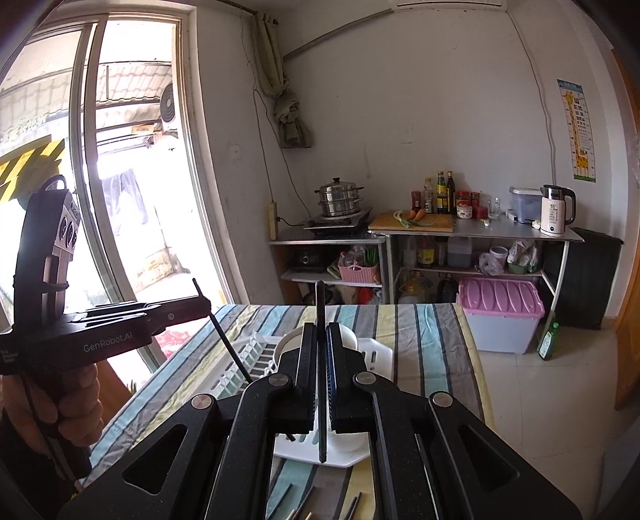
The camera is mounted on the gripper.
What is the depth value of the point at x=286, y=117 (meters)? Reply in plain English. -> Judging by eye, the point at x=286, y=117 is 1.51 metres from the camera.
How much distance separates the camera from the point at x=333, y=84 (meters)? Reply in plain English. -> The estimated depth of the point at x=333, y=84 from the camera is 1.41 metres.
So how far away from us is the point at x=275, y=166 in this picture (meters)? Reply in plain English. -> The camera is separated from the point at x=275, y=166 by 1.55 metres.
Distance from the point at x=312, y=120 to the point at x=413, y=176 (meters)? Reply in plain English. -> Measured in 3D, the distance from the point at x=413, y=176 to the point at x=312, y=120 is 0.81 metres.
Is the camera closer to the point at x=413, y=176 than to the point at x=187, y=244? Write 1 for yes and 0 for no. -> 1
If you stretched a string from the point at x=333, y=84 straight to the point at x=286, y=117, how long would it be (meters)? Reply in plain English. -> Going straight from the point at x=333, y=84 to the point at x=286, y=117 covers 0.41 metres.
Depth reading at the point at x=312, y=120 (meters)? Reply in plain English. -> In camera coordinates, the point at x=312, y=120 has a depth of 1.57 metres.
